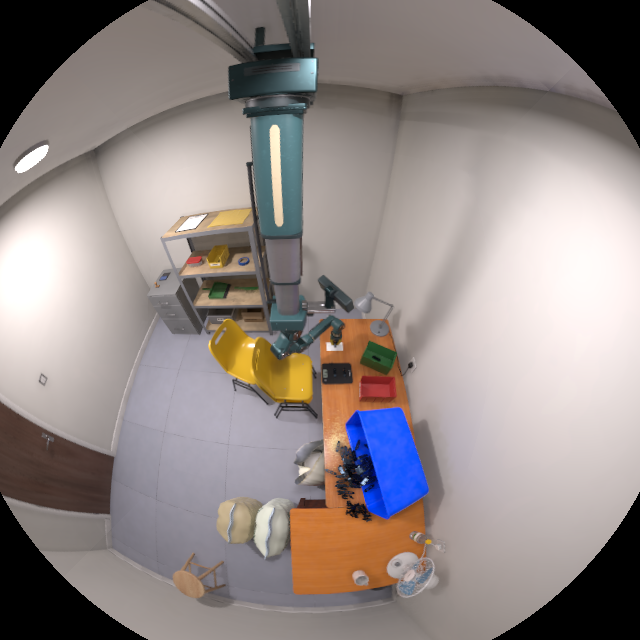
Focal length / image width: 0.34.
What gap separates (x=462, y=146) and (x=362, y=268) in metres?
1.838

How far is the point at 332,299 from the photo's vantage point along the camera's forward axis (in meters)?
1.041

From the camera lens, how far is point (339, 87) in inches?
39.32

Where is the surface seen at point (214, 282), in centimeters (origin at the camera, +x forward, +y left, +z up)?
(238.6, 126.2, 44.8)

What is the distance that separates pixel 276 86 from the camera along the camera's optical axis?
0.304 meters

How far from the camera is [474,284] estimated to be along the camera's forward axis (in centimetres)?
79.4

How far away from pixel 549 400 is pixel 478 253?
65.4cm

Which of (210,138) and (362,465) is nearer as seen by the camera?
(362,465)

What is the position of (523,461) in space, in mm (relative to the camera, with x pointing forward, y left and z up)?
(402, -703, -489)

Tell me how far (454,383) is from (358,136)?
192.0 centimetres

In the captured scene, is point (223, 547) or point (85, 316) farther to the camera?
point (85, 316)

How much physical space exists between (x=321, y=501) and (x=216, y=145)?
313.2cm

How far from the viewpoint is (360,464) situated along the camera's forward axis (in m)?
1.123

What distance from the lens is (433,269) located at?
1146 mm

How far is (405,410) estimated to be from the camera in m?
1.371

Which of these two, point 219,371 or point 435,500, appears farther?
point 219,371

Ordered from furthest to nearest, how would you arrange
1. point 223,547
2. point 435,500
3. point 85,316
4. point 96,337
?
point 96,337 → point 85,316 → point 223,547 → point 435,500

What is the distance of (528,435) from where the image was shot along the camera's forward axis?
16.55 inches

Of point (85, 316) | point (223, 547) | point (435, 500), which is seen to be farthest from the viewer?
point (85, 316)

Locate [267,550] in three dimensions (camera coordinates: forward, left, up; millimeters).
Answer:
(778, 323, -1417)

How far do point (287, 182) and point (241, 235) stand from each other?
5.708 feet

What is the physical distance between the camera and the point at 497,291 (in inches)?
25.65

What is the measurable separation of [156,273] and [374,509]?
3.341 m
